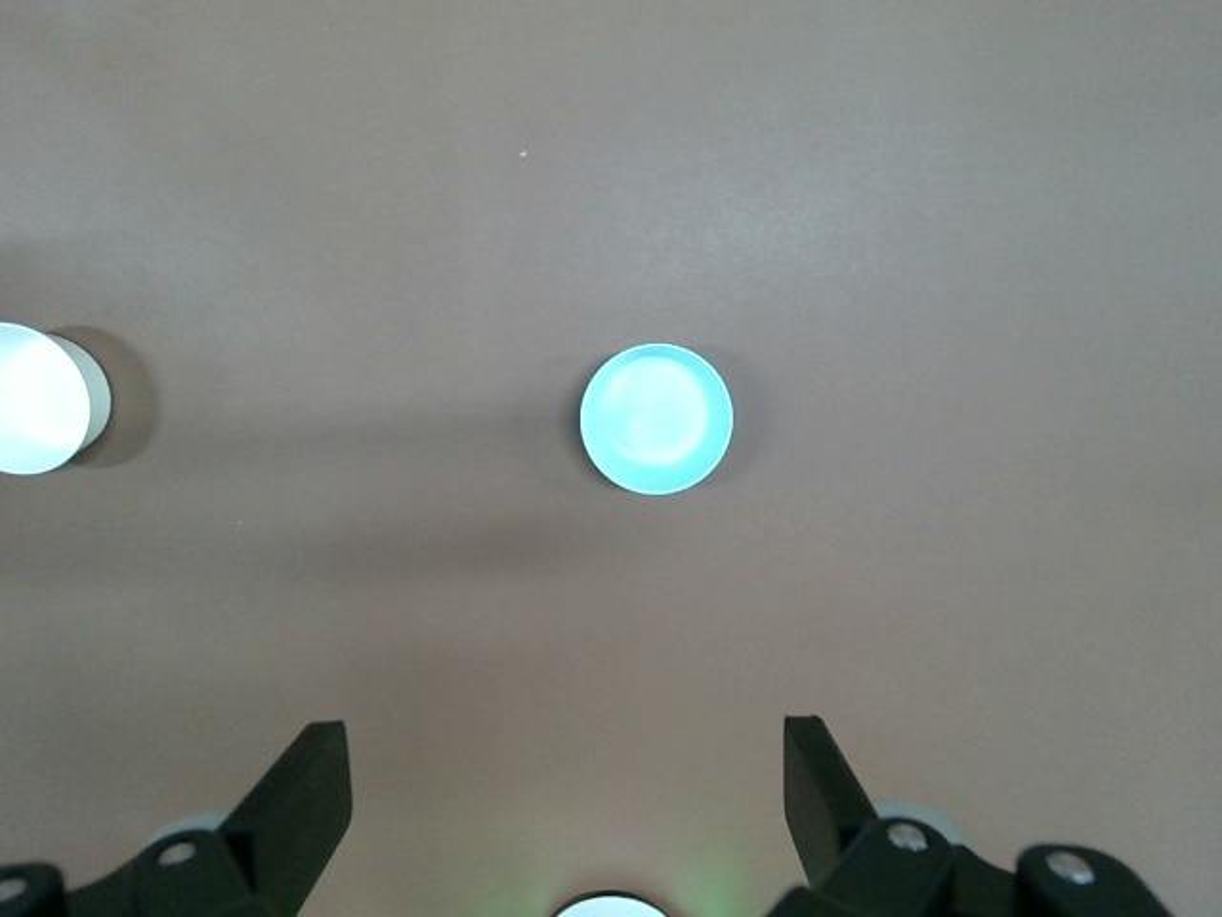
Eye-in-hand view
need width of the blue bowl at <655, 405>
121mm
